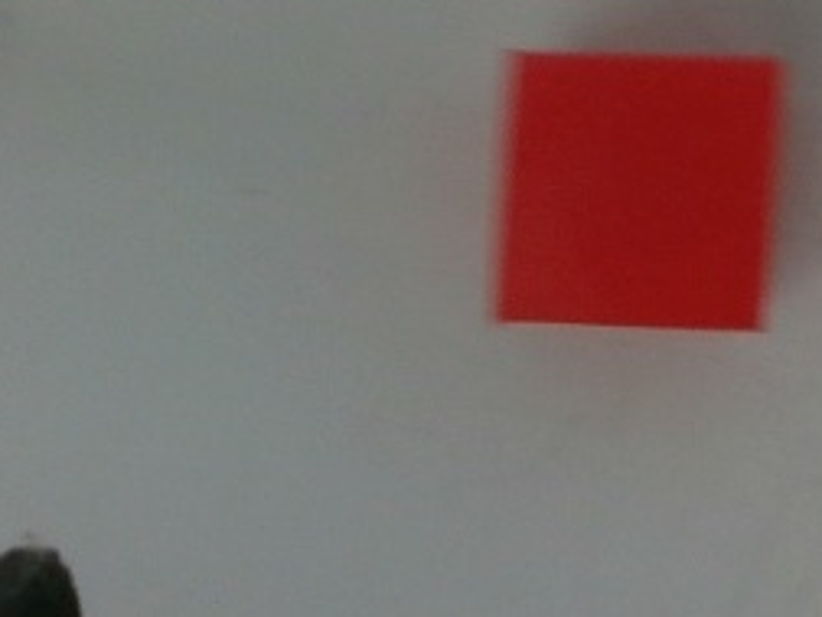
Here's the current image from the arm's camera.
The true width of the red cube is 1.9 inches.
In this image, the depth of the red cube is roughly 10.4 inches.
